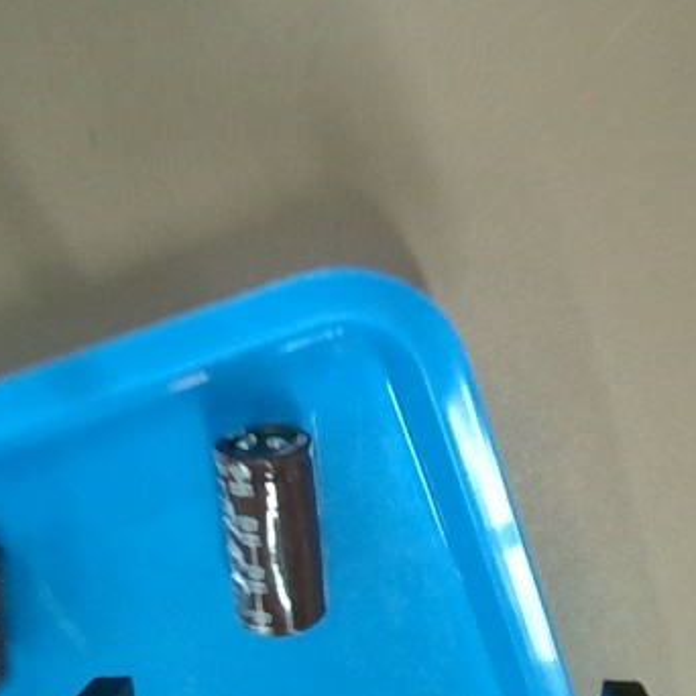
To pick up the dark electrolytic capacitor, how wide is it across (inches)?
~1.1 inches

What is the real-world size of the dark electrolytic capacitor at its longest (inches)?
~2.6 inches

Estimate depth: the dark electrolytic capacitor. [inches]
~9.2 inches

